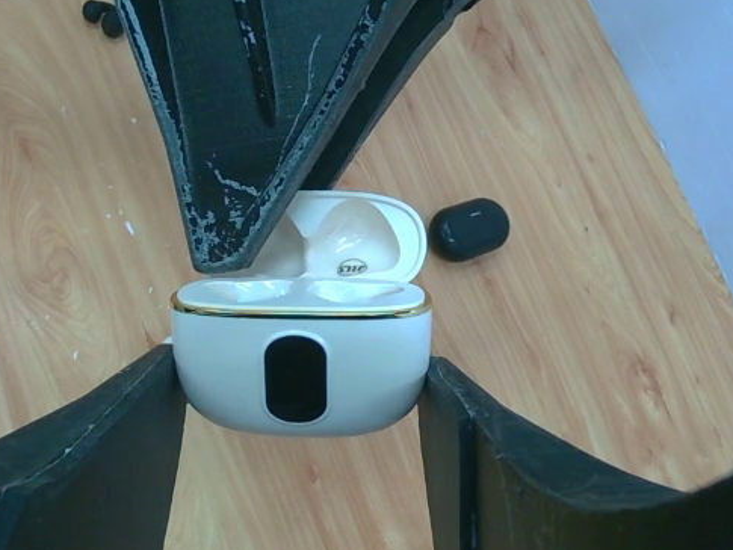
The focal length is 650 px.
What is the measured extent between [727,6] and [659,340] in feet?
0.92

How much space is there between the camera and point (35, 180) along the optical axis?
0.35m

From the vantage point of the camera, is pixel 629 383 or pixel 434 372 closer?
pixel 434 372

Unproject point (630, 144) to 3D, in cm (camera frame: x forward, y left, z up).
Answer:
(60.3, -23.8, 11.8)

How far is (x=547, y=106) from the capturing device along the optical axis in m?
0.57

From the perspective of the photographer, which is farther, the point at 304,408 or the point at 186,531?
the point at 186,531

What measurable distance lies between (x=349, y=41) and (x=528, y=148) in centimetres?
44.4

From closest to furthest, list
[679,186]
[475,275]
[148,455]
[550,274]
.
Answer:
[148,455]
[475,275]
[550,274]
[679,186]

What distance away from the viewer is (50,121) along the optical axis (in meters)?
0.36

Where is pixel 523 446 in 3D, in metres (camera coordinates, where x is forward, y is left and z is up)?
(0.090, -0.022, -0.024)

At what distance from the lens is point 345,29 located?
0.12 metres

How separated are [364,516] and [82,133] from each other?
0.28 meters

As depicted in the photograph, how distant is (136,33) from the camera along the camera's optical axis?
4.91 inches

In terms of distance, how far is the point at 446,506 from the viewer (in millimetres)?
111

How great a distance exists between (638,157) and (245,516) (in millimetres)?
468

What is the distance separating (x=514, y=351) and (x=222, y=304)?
373 mm

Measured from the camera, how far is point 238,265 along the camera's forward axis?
0.445 ft

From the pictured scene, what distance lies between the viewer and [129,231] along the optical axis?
36.5 cm

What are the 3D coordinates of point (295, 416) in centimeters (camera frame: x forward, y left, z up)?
(12.5, 1.4, -2.7)

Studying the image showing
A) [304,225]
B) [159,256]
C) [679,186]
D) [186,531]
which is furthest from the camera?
[679,186]

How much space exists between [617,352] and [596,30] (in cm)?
31.7

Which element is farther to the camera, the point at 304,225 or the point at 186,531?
the point at 186,531

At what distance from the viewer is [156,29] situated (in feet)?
0.41
